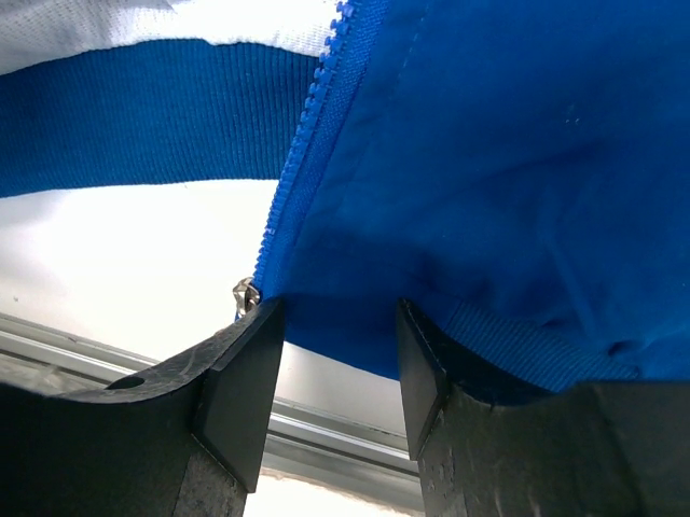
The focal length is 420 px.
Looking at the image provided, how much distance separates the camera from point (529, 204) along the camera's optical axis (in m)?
0.12

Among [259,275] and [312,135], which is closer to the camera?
[312,135]

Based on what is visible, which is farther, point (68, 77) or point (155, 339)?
point (155, 339)

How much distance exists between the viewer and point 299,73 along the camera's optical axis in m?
0.11

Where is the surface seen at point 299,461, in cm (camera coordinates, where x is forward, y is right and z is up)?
(18.8, -2.5, -9.2)

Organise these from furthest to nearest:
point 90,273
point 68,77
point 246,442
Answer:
point 90,273 → point 68,77 → point 246,442

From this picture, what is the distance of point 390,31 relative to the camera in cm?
10.0

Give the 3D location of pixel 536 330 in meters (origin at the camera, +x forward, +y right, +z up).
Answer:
(0.137, 0.059, -0.024)

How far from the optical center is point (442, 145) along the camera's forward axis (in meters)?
0.12

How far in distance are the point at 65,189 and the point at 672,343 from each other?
0.20 meters

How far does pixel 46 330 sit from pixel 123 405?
164 mm

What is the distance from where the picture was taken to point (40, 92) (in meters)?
0.13

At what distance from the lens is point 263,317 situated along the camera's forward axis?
0.410 ft

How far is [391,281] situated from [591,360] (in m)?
0.07

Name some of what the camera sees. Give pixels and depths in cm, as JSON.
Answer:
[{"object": "blue hem", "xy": [485, 162], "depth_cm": 11.6}, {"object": "metal zipper slider", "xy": [246, 294], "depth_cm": 15.0}]

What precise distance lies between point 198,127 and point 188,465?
3.72 inches

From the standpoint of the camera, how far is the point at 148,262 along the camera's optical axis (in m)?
0.16

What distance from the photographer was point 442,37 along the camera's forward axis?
0.329ft
